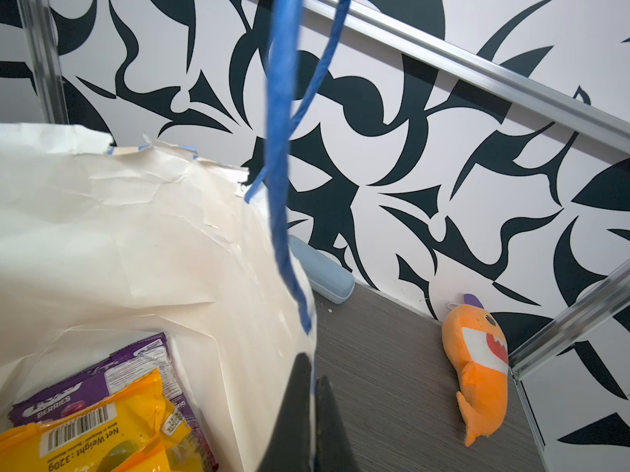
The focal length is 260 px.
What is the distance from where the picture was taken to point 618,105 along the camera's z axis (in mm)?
359

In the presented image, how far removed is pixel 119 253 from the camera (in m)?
0.201

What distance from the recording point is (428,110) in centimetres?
43.6

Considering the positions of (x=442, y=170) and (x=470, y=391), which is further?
(x=442, y=170)

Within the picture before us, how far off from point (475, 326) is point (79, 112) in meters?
0.952

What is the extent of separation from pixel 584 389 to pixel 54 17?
120.8 cm

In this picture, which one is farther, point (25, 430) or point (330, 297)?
point (330, 297)

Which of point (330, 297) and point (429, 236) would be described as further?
point (429, 236)

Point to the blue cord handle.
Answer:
[280,163]

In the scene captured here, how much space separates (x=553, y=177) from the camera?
424mm

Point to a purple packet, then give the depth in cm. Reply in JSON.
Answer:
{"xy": [123, 372], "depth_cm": 24.4}

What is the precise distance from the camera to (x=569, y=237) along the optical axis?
45.4 cm

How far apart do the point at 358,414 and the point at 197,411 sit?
8.68 inches

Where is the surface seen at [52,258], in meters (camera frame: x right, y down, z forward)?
(-0.181, 0.015, 0.189)

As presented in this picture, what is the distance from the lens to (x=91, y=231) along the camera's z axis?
18.5cm

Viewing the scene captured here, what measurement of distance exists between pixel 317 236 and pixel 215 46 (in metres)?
0.390

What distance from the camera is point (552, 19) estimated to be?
1.126 ft

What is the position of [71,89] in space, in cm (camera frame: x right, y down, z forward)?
(-55.0, -31.1, 61.8)

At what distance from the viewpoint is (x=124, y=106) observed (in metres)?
0.600
